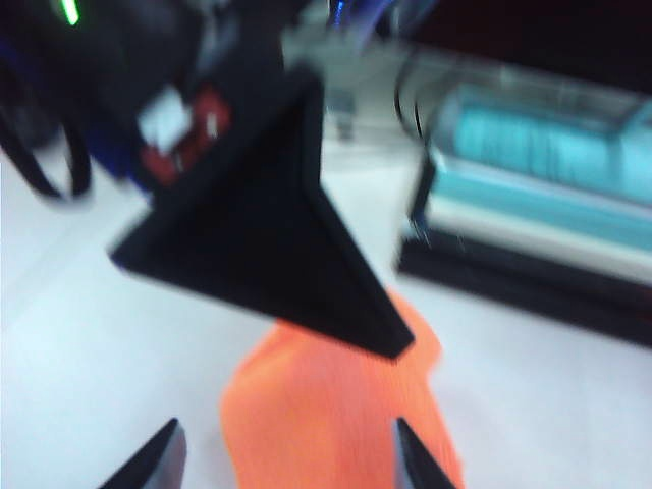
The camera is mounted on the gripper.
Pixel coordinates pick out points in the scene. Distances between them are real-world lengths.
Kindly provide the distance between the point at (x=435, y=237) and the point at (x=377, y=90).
28.4 centimetres
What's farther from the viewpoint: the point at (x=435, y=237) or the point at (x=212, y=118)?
The point at (x=435, y=237) is deeper.
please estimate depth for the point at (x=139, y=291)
Estimated at 44.7 centimetres.
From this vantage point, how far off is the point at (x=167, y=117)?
It's about 9.4 centimetres away.
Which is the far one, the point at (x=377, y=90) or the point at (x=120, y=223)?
The point at (x=377, y=90) is deeper.
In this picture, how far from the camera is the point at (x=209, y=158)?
Maybe 10.0 centimetres.
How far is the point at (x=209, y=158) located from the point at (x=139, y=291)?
38.8 centimetres
